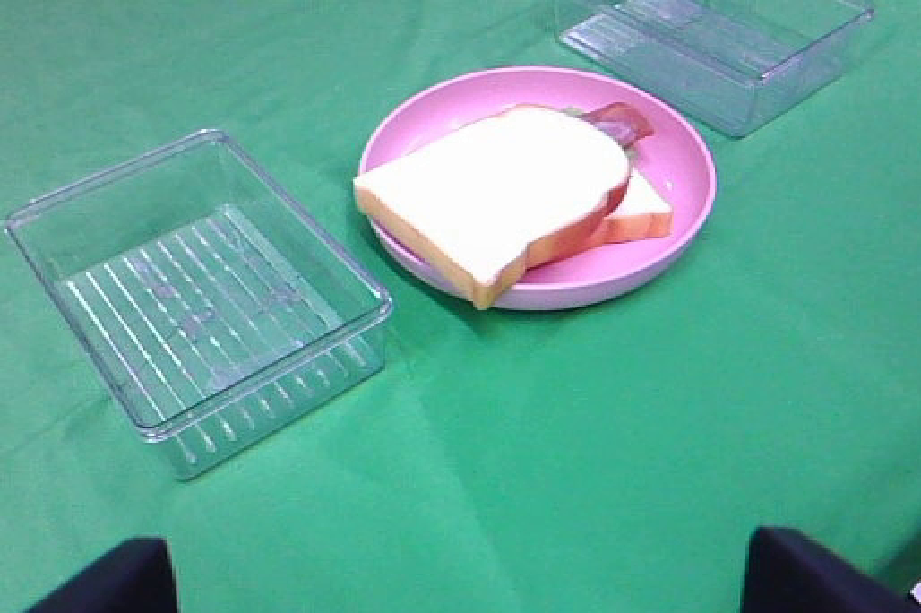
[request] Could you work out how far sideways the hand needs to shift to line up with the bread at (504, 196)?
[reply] Right by 3.4 cm
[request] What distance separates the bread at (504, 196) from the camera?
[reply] 50.8 cm
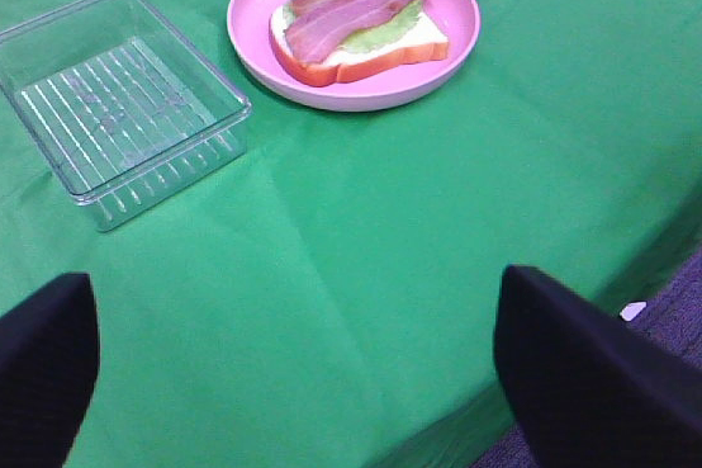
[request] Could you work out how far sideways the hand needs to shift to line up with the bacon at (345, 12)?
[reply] Right by 4.9 cm
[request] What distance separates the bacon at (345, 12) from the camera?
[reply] 52.6 cm
